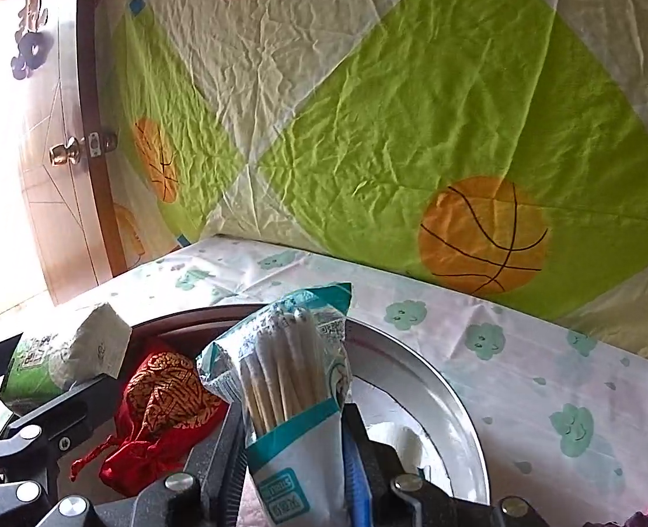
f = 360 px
### 500 millimeters: is the surface at <190, 349> farther than that from the camera? True or false?
False

### Please report how much more distance separates the camera from the surface at <484, 173> than from the surface at <475, 479>. Use millimeters. Tell me briefly.
The surface at <484, 173> is farther by 204 millimeters.

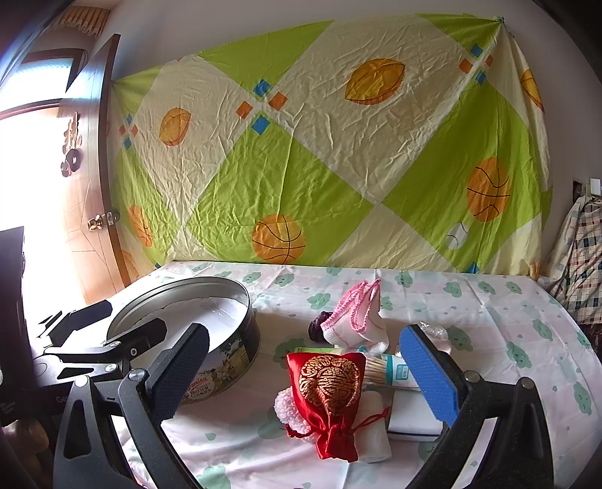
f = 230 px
### 200 millimeters: is the surface at <416, 331> farther than that from the camera? True or false?
False

### Please report how much more distance separates the camera from the surface at <228, 213> than from the surface at <187, 366>. Use millimeters. Tell me briefly.
The surface at <228, 213> is farther by 511 millimeters.

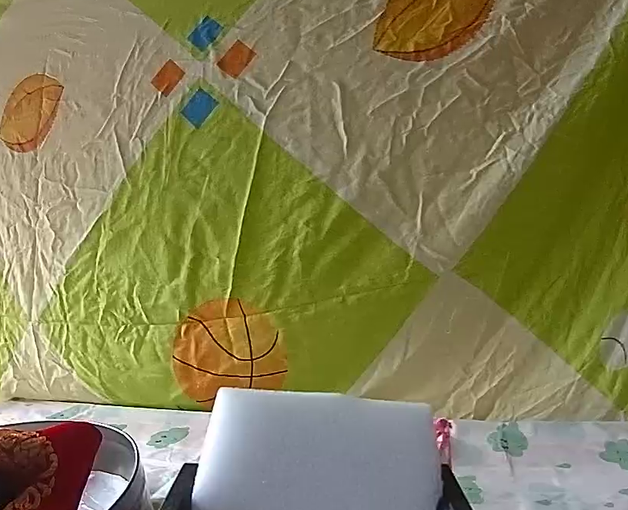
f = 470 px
### 1000 millimeters: is the surface at <99, 73> farther than that from the camera? True or false?
False

### Please report how much more distance separates the camera from the surface at <55, 143> than from the surface at <263, 400>. Use millimeters. Tell me briefly.
The surface at <55, 143> is farther by 471 millimeters.

